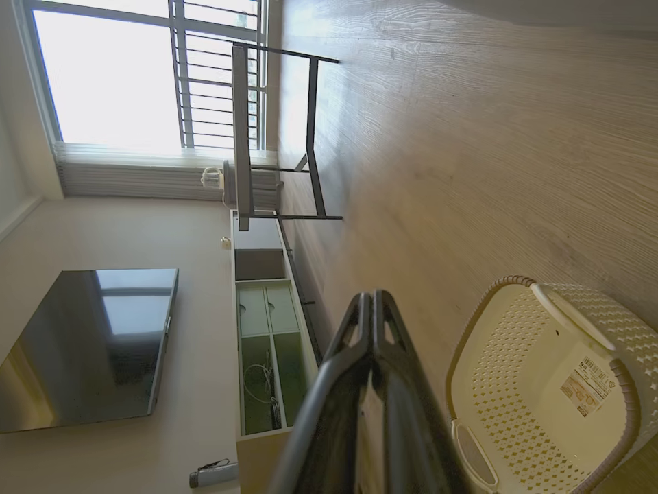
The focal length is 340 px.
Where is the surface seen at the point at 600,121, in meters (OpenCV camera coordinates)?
(0.391, -0.183, 0.440)

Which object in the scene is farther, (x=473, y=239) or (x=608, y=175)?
(x=473, y=239)

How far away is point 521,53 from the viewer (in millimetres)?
595

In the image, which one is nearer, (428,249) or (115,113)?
(428,249)

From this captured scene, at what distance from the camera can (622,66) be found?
1.328 feet

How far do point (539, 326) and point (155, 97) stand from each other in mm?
3799

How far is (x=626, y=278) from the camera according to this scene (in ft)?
1.320

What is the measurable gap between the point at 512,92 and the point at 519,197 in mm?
211

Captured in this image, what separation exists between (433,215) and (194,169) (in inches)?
124.11

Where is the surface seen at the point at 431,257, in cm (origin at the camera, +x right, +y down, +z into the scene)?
(28.2, 2.9, 91.1)

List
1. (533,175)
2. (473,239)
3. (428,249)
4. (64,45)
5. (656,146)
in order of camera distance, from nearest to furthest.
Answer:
1. (656,146)
2. (533,175)
3. (473,239)
4. (428,249)
5. (64,45)

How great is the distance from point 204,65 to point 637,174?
3.656m

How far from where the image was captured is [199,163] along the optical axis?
11.564 ft

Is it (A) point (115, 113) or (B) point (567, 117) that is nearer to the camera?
(B) point (567, 117)

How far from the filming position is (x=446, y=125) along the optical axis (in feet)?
2.802

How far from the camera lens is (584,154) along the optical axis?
0.465m

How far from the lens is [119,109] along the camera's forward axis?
10.994 ft

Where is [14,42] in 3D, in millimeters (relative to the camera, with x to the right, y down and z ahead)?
(-2414, -1565, 2713)

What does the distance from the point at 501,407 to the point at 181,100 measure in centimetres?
374.0

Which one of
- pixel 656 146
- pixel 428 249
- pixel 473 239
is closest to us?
pixel 656 146

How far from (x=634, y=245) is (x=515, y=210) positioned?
0.752 ft

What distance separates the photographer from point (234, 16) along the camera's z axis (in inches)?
122.52

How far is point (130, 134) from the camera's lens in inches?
137.34
